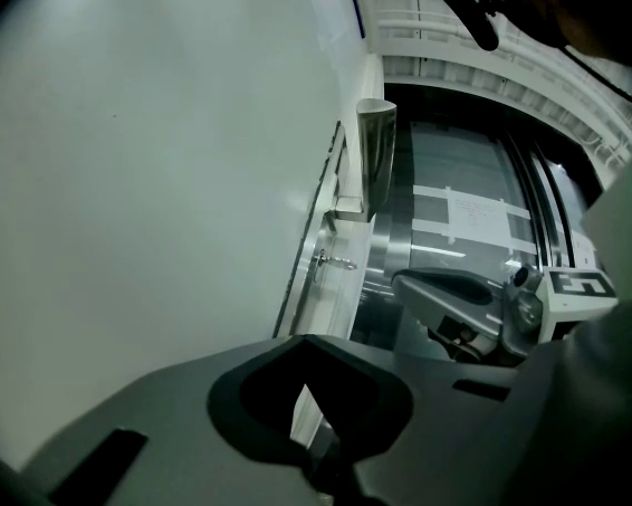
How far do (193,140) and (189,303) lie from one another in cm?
7.1

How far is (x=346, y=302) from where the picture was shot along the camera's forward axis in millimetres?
261

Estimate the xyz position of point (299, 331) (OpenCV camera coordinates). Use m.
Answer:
(-0.017, 0.084, 0.169)

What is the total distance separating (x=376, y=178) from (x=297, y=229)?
0.083 meters

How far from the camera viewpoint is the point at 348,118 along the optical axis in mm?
261

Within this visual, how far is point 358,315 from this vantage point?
0.570m

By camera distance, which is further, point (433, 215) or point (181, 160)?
point (433, 215)

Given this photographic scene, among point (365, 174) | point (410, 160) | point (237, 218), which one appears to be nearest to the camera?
point (237, 218)

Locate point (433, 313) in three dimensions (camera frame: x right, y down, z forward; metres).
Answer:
(0.094, 0.047, 0.116)

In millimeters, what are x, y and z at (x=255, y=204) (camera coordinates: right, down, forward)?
(-36, -29, 95)

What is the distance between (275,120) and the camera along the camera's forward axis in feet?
0.303

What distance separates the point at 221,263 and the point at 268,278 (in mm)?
48

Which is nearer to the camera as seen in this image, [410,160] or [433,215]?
[433,215]

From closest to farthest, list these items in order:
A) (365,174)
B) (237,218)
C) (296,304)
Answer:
(237,218)
(365,174)
(296,304)

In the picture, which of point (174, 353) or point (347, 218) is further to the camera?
point (347, 218)

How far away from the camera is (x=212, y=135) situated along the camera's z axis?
5.8cm

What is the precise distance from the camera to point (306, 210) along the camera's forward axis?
165mm

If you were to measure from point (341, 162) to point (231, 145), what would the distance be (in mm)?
178

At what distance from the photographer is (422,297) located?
0.124 m

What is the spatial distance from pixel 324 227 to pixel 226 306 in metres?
0.129

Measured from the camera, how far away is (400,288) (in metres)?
0.145

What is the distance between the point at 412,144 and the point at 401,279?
98.7cm

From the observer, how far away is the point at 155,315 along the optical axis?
0.157 ft
